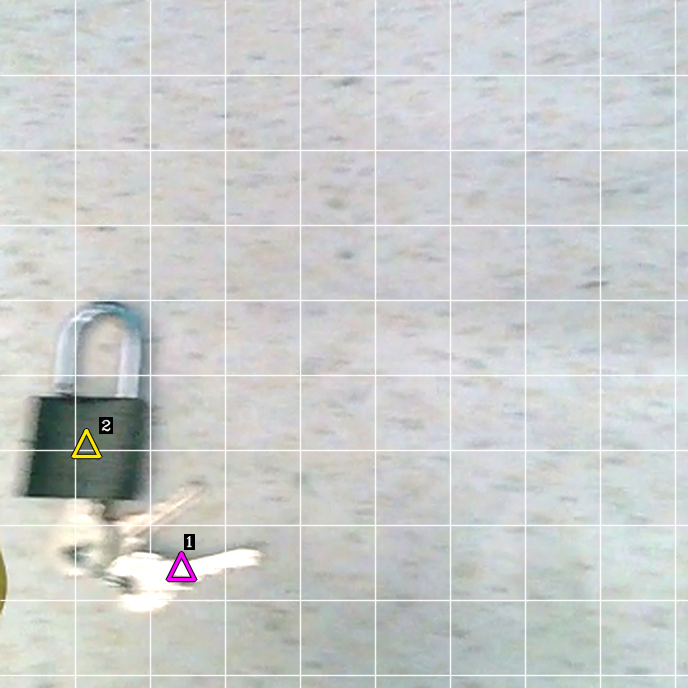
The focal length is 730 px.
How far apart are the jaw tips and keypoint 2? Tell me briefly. The distance from the fingertips to keypoint 2 is 13.3 centimetres.
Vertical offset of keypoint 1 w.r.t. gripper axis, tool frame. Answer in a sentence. The up/down move of the end effector in its own frame that lines it up with keypoint 1 is 8.6 centimetres down.
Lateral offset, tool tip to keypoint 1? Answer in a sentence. Relative to the jaws, the side-to-side position of keypoint 1 is 4.8 centimetres to the left.
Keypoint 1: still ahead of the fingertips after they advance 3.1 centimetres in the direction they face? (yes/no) yes
